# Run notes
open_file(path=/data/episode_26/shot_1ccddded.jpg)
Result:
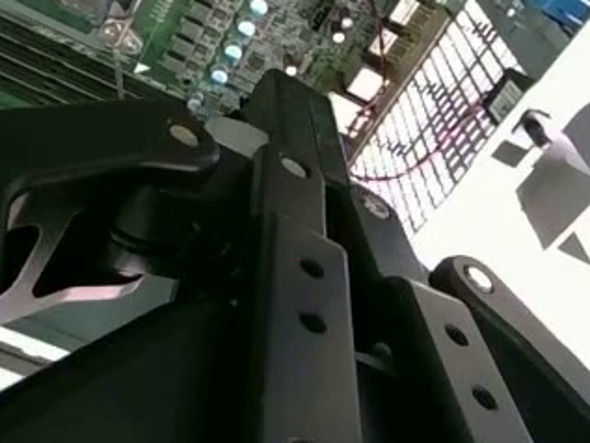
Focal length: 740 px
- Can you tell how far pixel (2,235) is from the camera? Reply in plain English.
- From the viewpoint of this photo, pixel (2,235) is 3.1 inches away.
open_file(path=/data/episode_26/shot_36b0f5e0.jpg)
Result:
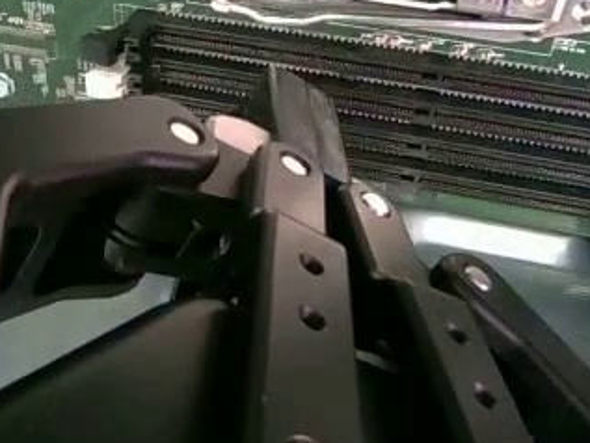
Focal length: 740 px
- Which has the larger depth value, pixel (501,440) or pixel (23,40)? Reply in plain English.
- Of pixel (501,440) and pixel (23,40), the camera is farther from pixel (23,40).
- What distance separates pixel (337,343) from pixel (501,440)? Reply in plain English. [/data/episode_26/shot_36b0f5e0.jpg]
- As the crow flies, pixel (337,343) to pixel (501,440) is 0.8 inches.
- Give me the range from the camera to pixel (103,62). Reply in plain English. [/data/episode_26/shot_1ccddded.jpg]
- From where the picture was taken, pixel (103,62) is about 14.1 inches away.
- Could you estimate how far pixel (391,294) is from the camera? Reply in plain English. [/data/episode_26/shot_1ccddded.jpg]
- Seen from the camera, pixel (391,294) lies at a depth of 4.2 inches.
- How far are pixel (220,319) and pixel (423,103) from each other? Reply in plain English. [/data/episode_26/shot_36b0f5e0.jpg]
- As the crow flies, pixel (220,319) to pixel (423,103) is 4.3 inches.
